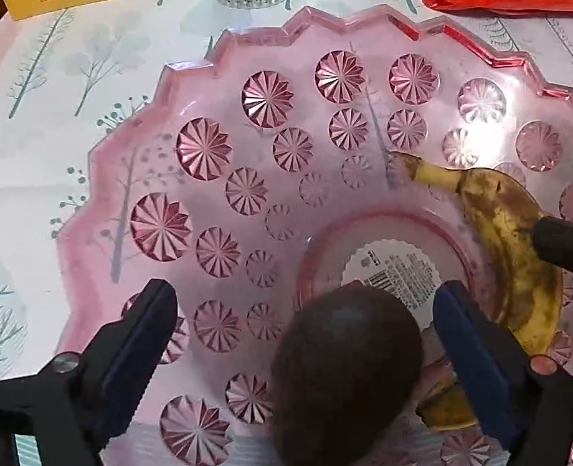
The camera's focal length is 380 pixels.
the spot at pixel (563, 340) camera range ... 0.151 m
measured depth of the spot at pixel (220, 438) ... 0.127 m
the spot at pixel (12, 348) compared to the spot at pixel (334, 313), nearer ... the spot at pixel (334, 313)
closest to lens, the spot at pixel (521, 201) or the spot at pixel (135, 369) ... the spot at pixel (135, 369)
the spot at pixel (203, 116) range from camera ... 0.173 m
